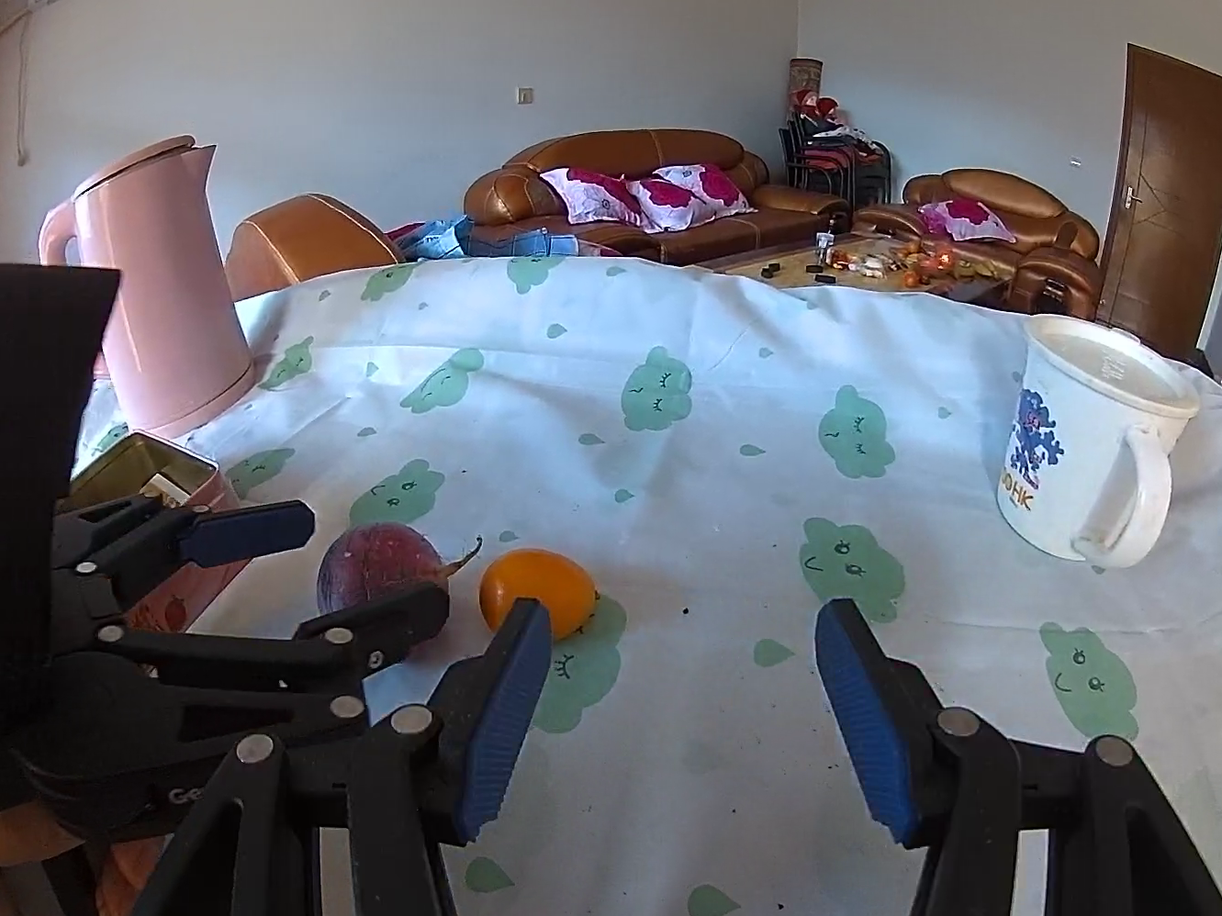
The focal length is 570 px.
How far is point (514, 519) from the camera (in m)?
0.25
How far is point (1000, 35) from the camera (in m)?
2.56
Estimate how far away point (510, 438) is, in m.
0.30
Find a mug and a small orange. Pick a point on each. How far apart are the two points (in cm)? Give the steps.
Mug: pixel (1104, 413), depth ≈ 18.4 cm
Small orange: pixel (559, 583), depth ≈ 18.7 cm
Gap across the image ≈ 22.5 cm
Depth gap = 18.7 - 18.4 = 0.3 cm
Distance = sqrt(gap across the image^2 + depth gap^2) = sqrt(22.5^2 + 0.3^2) = 22.5 cm
